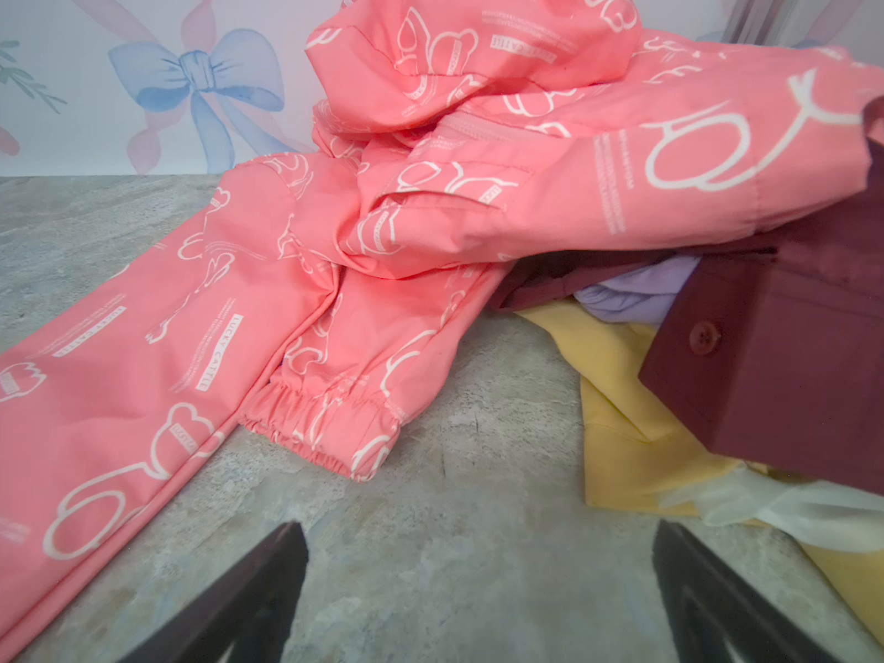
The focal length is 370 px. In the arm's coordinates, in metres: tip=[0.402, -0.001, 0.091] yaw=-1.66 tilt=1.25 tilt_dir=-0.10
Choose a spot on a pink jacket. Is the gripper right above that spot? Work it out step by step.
Pink jacket: at (488, 157)
Where the gripper would land: (468, 610)
Error right in the picture ~ 0.004 m
Error up in the picture ~ 0.122 m
Picture right, in the arm's axes = (cos(yaw), sin(yaw)) = (cos(-1.66), sin(-1.66)) = (-0.089, -0.996)
Picture up, in the arm's axes = (-sin(yaw), cos(yaw)) = (0.996, -0.089)
Move = error right * picture right + error up * picture up = 0.004 * (-0.089, -0.996) + 0.122 * (0.996, -0.089) = (0.121, -0.015) m
Goal = tip + move = (0.402, -0.001) + (0.121, -0.015) = (0.523, -0.016) m
Length of the move = sqrt(0.121**2 + (-0.015)**2) = 0.122 m
Lined up (within 0.02 m)? 0.122 >= 0.02, so no
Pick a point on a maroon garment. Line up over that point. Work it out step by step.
Maroon garment: at (823, 360)
Where the gripper would land: (468, 610)
Error right in the picture ~ 0.103 m
Error up in the picture ~ 0.040 m
Picture right, in the arm's axes = (cos(yaw), sin(yaw)) = (cos(-1.66), sin(-1.66)) = (-0.089, -0.996)
Picture up, in the arm's axes = (-sin(yaw), cos(yaw)) = (0.996, -0.089)
Move = error right * picture right + error up * picture up = 0.103 * (-0.089, -0.996) + 0.040 * (0.996, -0.089) = (0.031, -0.106) m
Goal = tip + move = (0.402, -0.001) + (0.031, -0.106) = (0.433, -0.107) m
Length of the move = sqrt(0.031**2 + (-0.106)**2) = 0.110 m
Lined up already (within 0.02 m)? 0.110 >= 0.02, so no
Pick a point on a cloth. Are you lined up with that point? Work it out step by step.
Cloth: at (631, 298)
Where the gripper would land: (468, 610)
Error right in the picture ~ 0.072 m
Error up in the picture ~ 0.098 m
Picture right, in the arm's axes = (cos(yaw), sin(yaw)) = (cos(-1.66), sin(-1.66)) = (-0.089, -0.996)
Picture up, in the arm's axes = (-sin(yaw), cos(yaw)) = (0.996, -0.089)
Move = error right * picture right + error up * picture up = 0.072 * (-0.089, -0.996) + 0.098 * (0.996, -0.089) = (0.091, -0.080) m
Goal = tip + move = (0.402, -0.001) + (0.091, -0.080) = (0.493, -0.081) m
Length of the move = sqrt(0.091**2 + (-0.080)**2) = 0.121 m
Lined up (within 0.02 m)? 0.121 >= 0.02, so no
